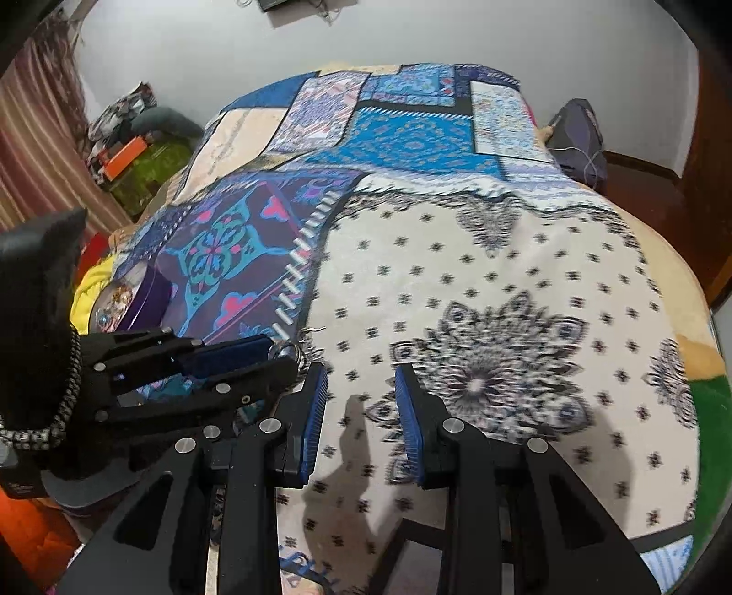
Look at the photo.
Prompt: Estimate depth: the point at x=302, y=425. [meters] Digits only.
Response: 0.078

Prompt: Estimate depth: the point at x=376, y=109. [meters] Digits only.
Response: 0.452

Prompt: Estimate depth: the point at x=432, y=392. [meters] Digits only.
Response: 0.126

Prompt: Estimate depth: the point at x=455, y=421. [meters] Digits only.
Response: 0.080

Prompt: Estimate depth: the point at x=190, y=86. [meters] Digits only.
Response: 1.045

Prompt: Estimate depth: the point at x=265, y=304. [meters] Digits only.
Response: 0.187

